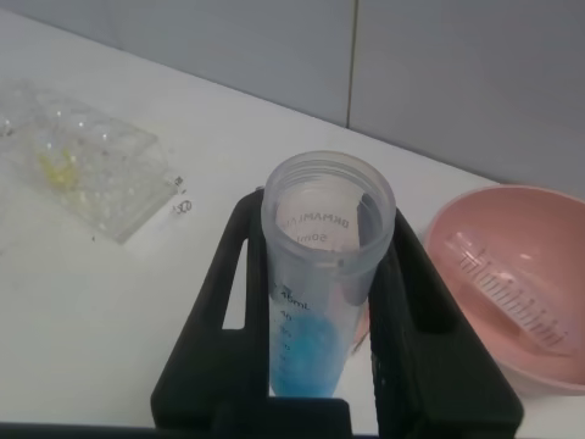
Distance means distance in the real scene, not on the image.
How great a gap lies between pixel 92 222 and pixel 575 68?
1.441 ft

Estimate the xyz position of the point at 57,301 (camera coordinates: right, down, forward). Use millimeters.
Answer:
(-204, 72, 336)

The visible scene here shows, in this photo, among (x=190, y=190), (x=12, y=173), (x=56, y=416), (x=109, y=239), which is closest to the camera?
(x=56, y=416)

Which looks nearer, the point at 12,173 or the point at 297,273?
the point at 297,273

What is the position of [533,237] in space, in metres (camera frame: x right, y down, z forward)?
(0.185, 0.014, 0.307)

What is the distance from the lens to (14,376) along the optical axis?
0.296 meters

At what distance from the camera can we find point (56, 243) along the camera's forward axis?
37.9cm

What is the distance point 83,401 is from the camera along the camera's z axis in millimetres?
282

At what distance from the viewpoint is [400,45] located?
14.38 inches

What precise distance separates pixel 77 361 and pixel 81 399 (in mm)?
31

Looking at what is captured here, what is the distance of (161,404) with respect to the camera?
0.209 feet

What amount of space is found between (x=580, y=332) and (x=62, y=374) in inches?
15.04

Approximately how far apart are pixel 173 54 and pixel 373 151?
1.066 ft

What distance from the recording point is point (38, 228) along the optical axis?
393mm

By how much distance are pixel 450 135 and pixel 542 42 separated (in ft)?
0.373

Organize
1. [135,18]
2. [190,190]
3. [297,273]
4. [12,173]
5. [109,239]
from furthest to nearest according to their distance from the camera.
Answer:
[135,18] → [12,173] → [190,190] → [109,239] → [297,273]

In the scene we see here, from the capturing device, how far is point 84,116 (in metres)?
0.516

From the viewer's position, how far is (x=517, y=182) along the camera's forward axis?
39.0 centimetres

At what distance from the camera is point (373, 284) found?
0.341ft

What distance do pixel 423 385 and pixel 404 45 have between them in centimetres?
35.8

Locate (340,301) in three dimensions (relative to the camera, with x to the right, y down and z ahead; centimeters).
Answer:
(1.2, 2.1, 10.3)

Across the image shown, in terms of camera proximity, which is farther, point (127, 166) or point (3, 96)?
point (3, 96)
